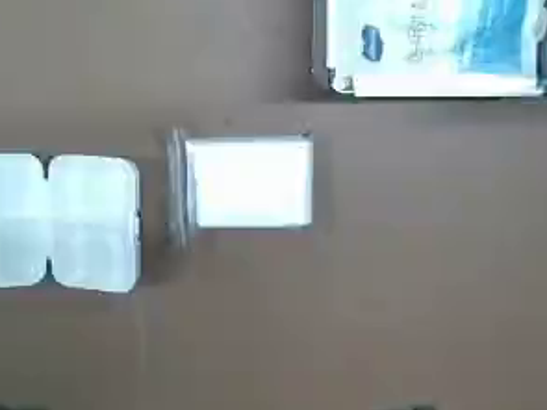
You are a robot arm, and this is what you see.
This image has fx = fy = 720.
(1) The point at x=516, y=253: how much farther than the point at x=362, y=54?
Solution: About 5.1 inches
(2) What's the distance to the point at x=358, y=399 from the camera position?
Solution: About 25.0 inches
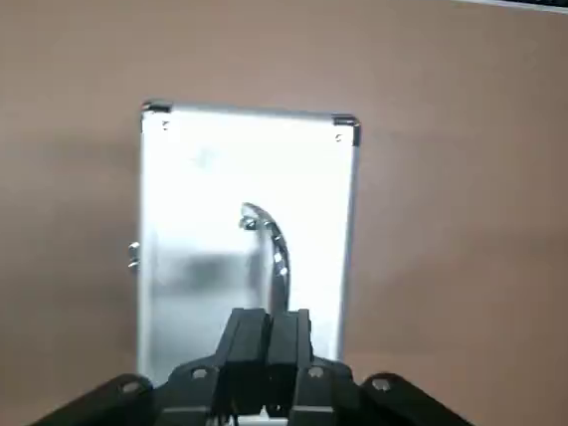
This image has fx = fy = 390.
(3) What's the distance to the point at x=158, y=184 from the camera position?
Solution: About 11.0 inches
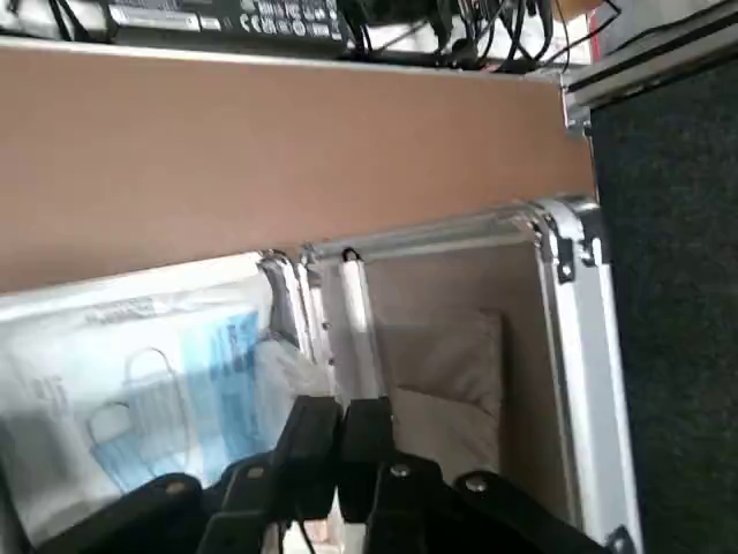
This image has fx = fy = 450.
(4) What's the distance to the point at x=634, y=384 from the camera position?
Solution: About 24.8 inches
